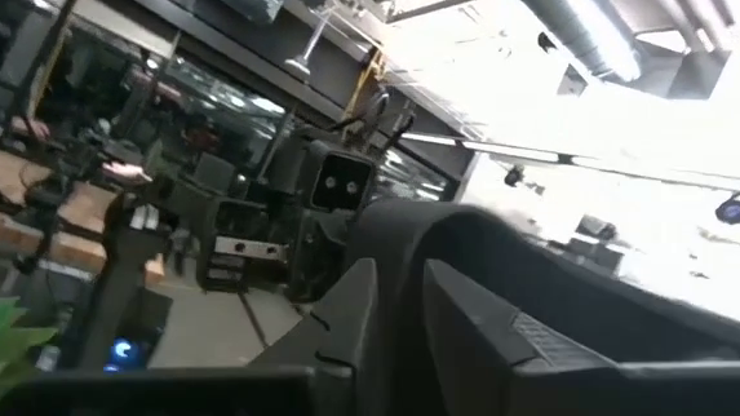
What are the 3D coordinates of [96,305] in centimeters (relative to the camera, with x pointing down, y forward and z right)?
(12.5, 53.6, -35.1)

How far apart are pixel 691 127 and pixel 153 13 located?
4.701 m

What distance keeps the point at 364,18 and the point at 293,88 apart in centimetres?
147.2

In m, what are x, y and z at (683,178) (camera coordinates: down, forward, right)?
(-0.173, 2.482, 1.868)

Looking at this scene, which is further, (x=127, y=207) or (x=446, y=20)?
(x=446, y=20)

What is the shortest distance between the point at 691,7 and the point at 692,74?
1.272ft

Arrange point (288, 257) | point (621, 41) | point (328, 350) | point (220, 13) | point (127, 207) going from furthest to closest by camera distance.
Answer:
point (220, 13) > point (621, 41) > point (127, 207) > point (288, 257) > point (328, 350)

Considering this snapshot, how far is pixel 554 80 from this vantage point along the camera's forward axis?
3.077 metres

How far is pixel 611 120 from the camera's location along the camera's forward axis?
2.735 metres

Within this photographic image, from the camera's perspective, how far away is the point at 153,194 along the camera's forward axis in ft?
1.792

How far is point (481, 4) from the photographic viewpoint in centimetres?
307.5

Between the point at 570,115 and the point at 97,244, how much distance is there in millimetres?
2982

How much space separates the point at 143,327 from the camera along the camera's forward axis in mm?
1856

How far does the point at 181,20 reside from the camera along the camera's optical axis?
433.7 centimetres

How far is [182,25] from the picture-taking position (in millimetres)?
4352

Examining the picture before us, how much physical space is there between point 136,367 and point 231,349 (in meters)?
1.380

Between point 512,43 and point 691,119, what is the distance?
1.433 meters

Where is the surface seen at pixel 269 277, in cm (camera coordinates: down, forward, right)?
(4.2, 25.8, -6.2)

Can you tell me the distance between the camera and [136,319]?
188.3 cm

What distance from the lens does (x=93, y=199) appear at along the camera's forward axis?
176.3cm

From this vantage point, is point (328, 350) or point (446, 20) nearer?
point (328, 350)

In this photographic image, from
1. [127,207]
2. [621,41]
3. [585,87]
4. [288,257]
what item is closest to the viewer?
[288,257]
